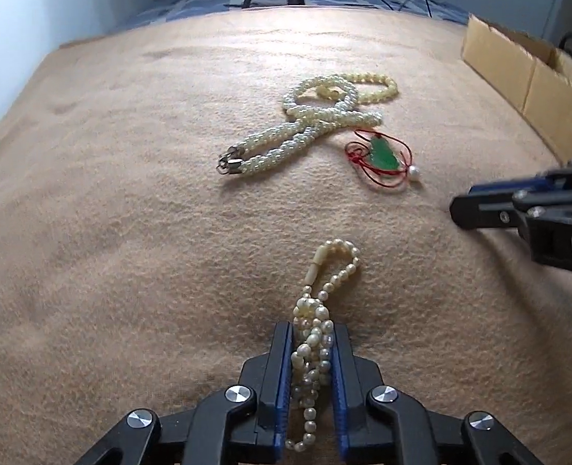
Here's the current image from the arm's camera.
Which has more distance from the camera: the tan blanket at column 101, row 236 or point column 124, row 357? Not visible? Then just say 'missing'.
The tan blanket at column 101, row 236.
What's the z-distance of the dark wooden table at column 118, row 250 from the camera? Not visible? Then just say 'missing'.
missing
